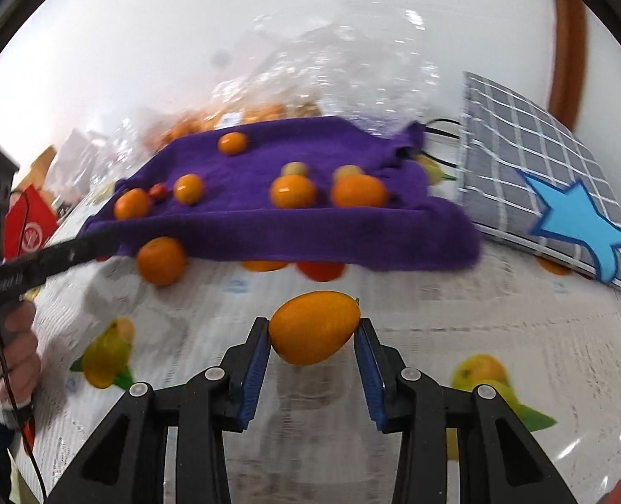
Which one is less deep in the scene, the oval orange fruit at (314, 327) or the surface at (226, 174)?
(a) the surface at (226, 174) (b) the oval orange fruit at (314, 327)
b
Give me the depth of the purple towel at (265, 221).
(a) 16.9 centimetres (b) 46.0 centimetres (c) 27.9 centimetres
a
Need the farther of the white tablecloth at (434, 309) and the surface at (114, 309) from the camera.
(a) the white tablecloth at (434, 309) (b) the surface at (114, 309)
b
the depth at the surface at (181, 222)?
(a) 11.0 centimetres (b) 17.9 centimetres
b
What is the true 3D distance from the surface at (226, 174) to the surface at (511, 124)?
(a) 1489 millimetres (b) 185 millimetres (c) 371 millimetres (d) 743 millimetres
c
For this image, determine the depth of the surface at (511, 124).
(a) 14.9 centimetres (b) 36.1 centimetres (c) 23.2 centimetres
c
